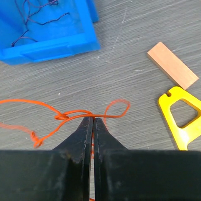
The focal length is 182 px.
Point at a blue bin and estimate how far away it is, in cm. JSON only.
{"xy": [52, 47], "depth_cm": 25.1}
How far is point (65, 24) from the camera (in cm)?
30.8
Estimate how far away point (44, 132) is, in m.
0.295
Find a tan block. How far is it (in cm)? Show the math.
Position in the image: (172, 66)
Edge pixels: (152, 47), (191, 85)
Span in the image = sqrt((191 - 152)**2 + (85 - 47)**2) = 54 px
Actual span ~ 7.5 cm
Depth = focal length * actual span / span in the image = 182 * 7.5 / 54 = 25.3 cm
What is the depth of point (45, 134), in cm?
29.4
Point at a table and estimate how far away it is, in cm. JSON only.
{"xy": [135, 25], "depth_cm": 28.5}
